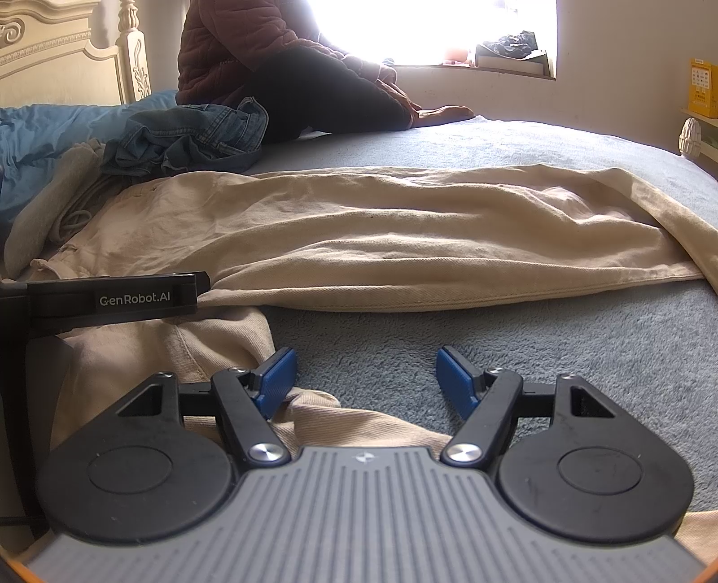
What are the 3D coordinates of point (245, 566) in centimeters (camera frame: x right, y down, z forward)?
(-1.8, 3.9, 3.5)

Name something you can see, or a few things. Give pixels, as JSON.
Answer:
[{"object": "bed", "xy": [515, 148]}]

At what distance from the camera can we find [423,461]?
62 mm

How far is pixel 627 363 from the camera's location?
5.65 inches

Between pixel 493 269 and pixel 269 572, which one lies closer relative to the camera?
pixel 269 572

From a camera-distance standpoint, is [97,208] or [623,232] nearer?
[623,232]

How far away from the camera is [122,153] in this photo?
327mm

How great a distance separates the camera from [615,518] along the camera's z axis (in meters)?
0.036

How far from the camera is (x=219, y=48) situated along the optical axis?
472mm

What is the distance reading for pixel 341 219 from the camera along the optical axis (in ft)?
0.641

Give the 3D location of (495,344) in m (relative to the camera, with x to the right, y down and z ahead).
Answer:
(0.068, 0.022, 0.166)

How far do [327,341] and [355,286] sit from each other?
1.29 inches

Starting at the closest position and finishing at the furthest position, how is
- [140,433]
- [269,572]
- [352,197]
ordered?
[269,572] < [140,433] < [352,197]

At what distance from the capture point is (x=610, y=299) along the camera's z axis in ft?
0.595

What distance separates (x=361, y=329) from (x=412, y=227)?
79 millimetres

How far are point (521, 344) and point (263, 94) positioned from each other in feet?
1.889

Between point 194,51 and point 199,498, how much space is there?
0.774 meters

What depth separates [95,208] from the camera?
322mm
